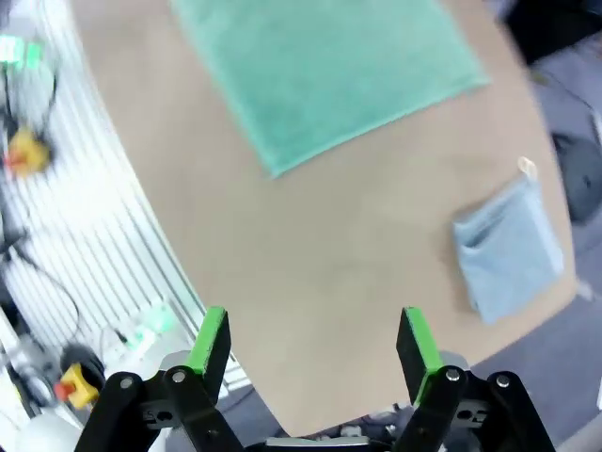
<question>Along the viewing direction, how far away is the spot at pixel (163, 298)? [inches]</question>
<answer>23.9 in.</answer>
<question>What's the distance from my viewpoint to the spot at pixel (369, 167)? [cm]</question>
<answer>42.8 cm.</answer>
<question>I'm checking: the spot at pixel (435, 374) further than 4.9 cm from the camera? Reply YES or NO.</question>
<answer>YES.</answer>
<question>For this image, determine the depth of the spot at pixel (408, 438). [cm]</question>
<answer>7.1 cm.</answer>
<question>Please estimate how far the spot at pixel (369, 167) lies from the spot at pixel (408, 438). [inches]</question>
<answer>15.2 in.</answer>
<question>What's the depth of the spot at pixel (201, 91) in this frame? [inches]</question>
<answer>15.7 in.</answer>
